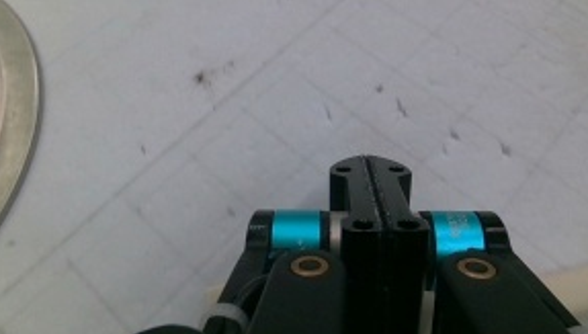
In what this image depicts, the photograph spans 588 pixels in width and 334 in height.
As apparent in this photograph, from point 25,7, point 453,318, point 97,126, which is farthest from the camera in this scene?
point 25,7

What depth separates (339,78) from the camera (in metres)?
0.13

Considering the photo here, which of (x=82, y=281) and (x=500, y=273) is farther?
(x=82, y=281)

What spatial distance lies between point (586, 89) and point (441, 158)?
0.05m

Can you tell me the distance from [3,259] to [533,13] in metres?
0.17

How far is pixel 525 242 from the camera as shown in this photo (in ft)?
0.35

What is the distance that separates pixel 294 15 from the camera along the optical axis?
143 mm

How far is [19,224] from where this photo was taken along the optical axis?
11.6 cm

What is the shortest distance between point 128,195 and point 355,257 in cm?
7.0

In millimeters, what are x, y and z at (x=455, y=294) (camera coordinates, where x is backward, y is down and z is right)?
(-61, 18, 23)

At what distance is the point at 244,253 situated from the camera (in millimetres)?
79

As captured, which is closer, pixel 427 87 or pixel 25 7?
pixel 427 87

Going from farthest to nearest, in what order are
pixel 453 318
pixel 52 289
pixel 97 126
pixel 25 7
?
pixel 25 7, pixel 97 126, pixel 52 289, pixel 453 318

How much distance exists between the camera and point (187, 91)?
13.2 centimetres

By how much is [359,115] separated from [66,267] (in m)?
0.08

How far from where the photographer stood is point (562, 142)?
0.12 m

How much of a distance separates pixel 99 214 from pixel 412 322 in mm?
82

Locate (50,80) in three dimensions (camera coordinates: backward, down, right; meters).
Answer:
(-0.137, -0.025, -0.072)

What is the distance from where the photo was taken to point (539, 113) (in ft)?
0.40

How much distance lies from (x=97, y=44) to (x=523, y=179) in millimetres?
131

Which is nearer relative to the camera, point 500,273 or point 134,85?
point 500,273

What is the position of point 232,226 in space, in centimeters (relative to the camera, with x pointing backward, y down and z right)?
(-11.2, 1.5, -1.5)

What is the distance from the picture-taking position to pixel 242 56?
13.7 centimetres
